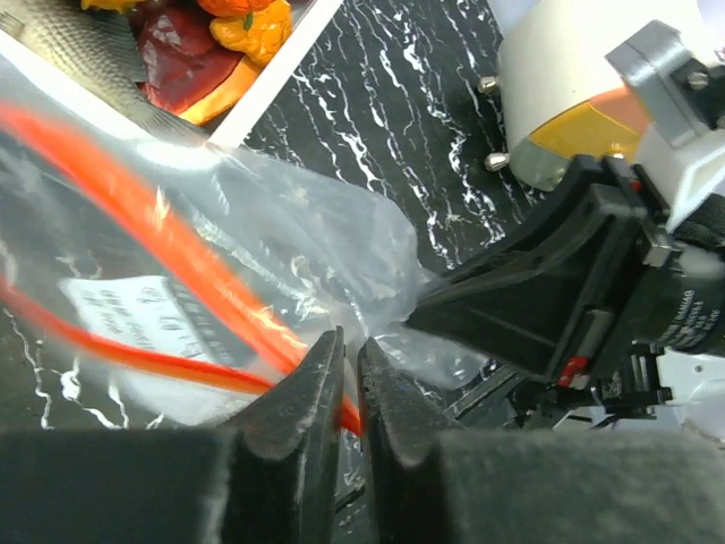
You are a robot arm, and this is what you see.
Query: On which side, left or right, of the fingers is the grey fish?
A: left B: right
Result: A: left
Query: how far forward must the claw go to be level with the grey fish
A: 9 inches B: 40 inches C: 15 inches D: 25 inches
Result: A: 9 inches
